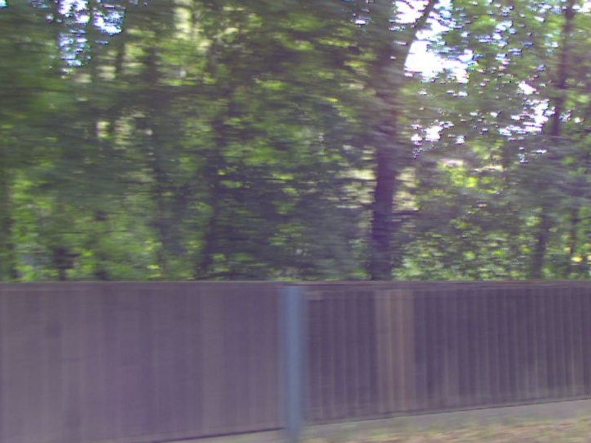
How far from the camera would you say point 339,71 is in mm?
7327

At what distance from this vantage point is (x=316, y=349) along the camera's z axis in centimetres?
578

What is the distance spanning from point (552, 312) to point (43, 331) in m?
4.13

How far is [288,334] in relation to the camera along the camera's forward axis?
18.7 feet

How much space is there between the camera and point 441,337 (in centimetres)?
627

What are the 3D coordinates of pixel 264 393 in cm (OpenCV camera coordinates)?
(-21, 115, 559)

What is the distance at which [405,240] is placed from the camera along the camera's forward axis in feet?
30.6

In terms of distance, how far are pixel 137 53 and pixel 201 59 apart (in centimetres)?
88

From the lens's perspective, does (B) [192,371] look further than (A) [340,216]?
No

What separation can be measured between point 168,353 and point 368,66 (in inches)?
113

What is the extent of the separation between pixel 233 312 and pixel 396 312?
1334 mm

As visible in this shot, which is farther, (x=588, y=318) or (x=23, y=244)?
(x=23, y=244)

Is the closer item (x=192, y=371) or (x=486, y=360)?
(x=192, y=371)

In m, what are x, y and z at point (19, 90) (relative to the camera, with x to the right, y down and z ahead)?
(-2.47, -1.11, 7.34)

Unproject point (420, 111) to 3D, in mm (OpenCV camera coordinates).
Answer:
(1229, -1028, 7941)

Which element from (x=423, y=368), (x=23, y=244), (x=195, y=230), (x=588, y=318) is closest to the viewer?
(x=423, y=368)

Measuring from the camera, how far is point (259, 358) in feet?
18.3

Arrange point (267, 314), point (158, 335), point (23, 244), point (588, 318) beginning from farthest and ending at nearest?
point (23, 244) → point (588, 318) → point (267, 314) → point (158, 335)

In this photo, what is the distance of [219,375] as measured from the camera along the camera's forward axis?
18.0ft

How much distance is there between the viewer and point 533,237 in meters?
10.8

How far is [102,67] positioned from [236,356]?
2387 mm

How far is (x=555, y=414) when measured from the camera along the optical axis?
6597mm

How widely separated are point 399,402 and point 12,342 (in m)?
2.84
